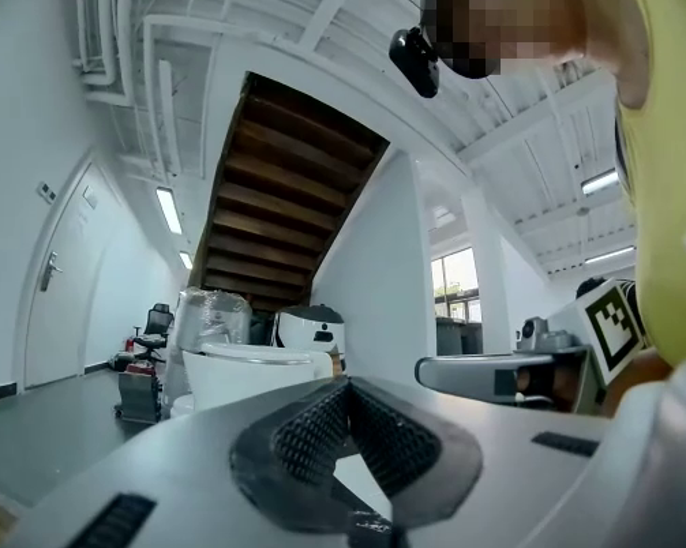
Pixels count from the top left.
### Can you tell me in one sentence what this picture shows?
A wide-angle view over a gripper's dark textured fingers shows a white-walled room with the underside of a wooden staircase, a door, an office chair, some white equipment and a person in yellow at the right.

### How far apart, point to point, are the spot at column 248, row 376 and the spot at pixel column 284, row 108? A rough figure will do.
1.8m

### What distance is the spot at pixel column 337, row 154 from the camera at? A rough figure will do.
1.7m

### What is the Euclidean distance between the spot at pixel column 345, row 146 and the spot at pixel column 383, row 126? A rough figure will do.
0.4m

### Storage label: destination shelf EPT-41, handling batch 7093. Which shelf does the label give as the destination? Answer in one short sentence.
The destination shelf is EPT-41.

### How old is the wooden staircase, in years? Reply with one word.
Unknown

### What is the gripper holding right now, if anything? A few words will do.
Nothing, it looks empty

